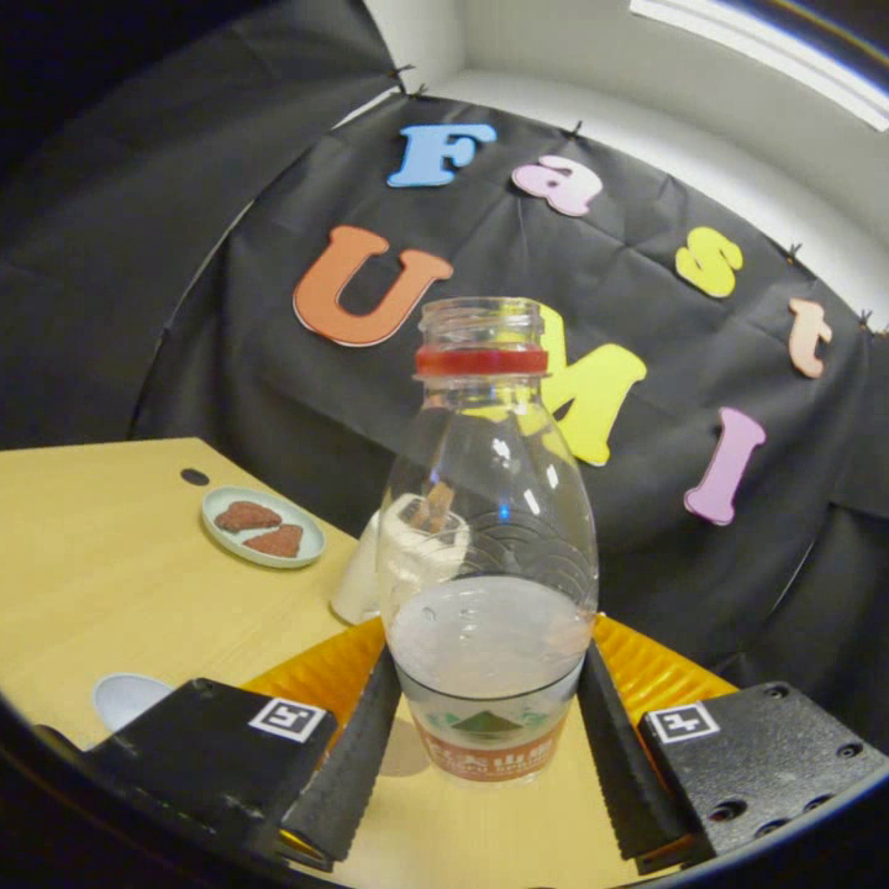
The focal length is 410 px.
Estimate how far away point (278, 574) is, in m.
0.465
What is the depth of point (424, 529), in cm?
9.0
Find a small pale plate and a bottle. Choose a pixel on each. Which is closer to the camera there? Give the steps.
Small pale plate: at (224, 495), depth ≈ 54.3 cm
Bottle: at (487, 559), depth ≈ 8.8 cm
Compare the depths: 8.8 < 54.3
Closer to the camera: bottle
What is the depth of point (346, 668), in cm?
9.7
